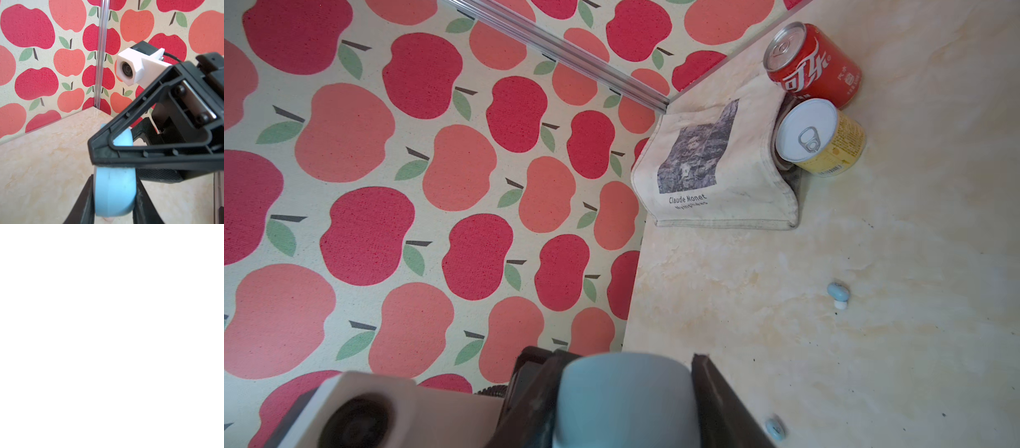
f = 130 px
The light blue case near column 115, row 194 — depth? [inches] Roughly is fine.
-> 3 in
